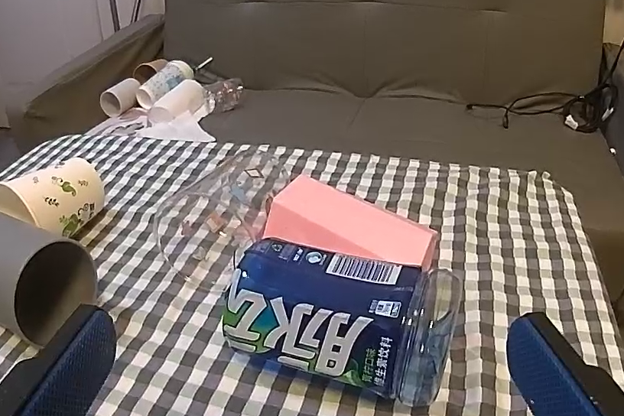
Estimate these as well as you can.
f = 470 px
If the arm slides the grey cylinder @ (5, 253) to the right in the image, does that move it away from or toward the blue plastic pack? toward
Scanning the photo from its right edge to its left, does the centre come after or before the paper cup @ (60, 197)? before
To nest the blue plastic pack onto the paper cup, which horizontal direction must the blue plastic pack move as the camera sees it: right or left? left
If depth keying removed only the more distant of the paper cup and the blue plastic pack, would the blue plastic pack disappear from the picture? no
The grey cylinder @ (5, 253) lands on which side, left or right, if the image is flipped top-to-bottom? left
